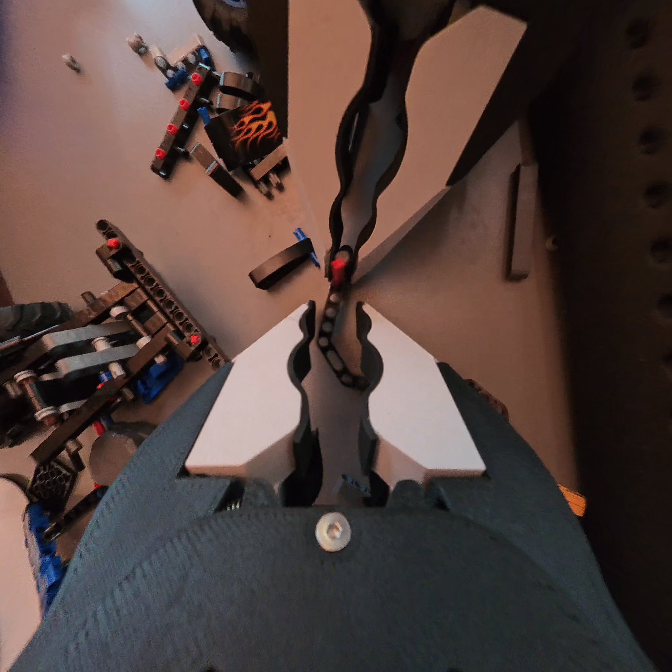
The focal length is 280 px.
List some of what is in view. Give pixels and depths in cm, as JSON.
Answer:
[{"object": "knobbly black tyre", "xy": [33, 316], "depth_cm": 15.7}, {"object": "flat grey strip", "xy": [517, 221], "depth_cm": 13.5}, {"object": "straight black beam", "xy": [178, 124], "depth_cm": 17.0}, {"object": "bent black perforated beam", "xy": [333, 342], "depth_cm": 15.9}, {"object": "short black beam", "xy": [281, 263], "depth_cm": 15.1}]

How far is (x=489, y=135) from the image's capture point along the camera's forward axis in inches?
3.48

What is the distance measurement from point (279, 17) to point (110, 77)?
19.3cm

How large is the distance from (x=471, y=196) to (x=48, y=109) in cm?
29.3

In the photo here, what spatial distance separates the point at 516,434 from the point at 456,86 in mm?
99

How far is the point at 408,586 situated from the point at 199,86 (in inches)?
9.56

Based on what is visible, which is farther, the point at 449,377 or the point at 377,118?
the point at 377,118

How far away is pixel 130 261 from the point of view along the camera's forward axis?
148mm

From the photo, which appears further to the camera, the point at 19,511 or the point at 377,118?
the point at 19,511

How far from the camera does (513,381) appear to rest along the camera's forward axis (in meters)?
0.141

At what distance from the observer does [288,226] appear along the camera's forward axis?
165 millimetres

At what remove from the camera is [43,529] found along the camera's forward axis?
0.182 m

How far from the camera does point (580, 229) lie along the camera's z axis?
121 millimetres

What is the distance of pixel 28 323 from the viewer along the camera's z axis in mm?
154

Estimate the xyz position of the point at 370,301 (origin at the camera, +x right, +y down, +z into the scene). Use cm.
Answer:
(1.9, -1.9, 15.5)

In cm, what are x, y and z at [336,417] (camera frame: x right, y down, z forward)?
(0.0, 4.6, 15.9)

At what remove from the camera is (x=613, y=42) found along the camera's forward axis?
115mm

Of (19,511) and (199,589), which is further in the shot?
(19,511)
